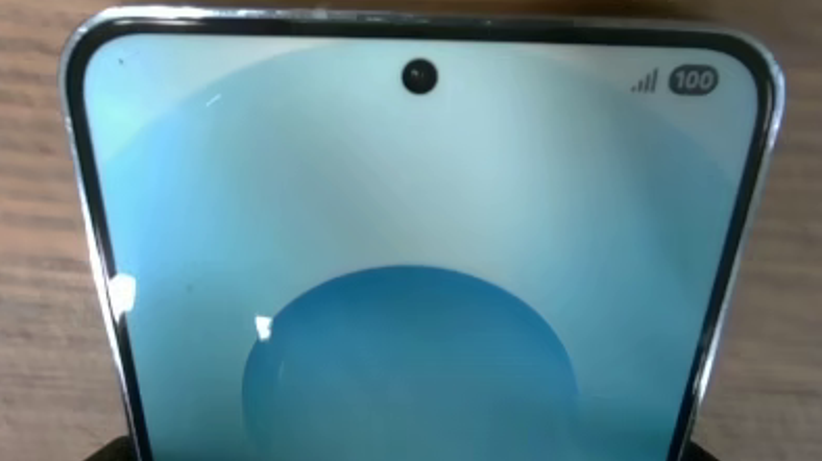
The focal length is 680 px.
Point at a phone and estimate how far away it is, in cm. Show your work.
Location: (418, 205)
Edge pixels: (103, 308), (724, 308)
Apparent size = 724 - 103 = 621 px
Physical size ~ 7.0 cm
Depth = focal length * physical size / apparent size = 680 * 7.0 / 621 = 7.7 cm
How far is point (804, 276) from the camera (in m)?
0.084
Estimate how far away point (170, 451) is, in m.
0.085
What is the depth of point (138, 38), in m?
0.063
